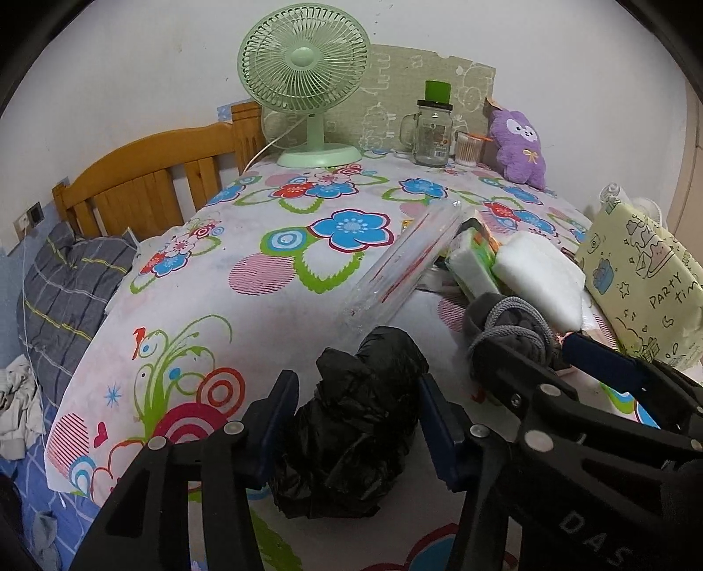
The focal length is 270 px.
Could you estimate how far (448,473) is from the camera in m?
0.063

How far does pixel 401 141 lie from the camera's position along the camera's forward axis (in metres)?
0.556

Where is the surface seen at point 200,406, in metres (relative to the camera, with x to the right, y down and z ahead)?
(-0.083, 0.054, 0.122)

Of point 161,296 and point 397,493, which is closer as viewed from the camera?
point 397,493

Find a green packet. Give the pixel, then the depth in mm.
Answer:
(472, 258), 152 mm

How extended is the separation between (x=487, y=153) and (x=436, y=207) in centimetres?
56.7

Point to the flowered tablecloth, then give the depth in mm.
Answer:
(264,316), 173 mm

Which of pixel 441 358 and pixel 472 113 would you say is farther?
pixel 472 113

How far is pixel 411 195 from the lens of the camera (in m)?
0.339

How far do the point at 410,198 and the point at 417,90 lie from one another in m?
0.398

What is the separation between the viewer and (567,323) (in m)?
0.124

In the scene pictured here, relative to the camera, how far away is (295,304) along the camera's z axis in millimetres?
182

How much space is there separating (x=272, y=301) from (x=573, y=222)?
19.45 inches

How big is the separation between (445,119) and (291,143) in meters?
0.365

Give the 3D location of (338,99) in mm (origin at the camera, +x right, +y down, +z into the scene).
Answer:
(-26, -347, 355)

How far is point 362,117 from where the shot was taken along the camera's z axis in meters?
0.524

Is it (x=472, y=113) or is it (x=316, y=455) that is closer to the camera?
(x=316, y=455)

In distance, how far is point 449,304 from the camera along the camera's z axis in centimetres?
18.4

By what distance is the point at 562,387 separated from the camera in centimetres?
6.2
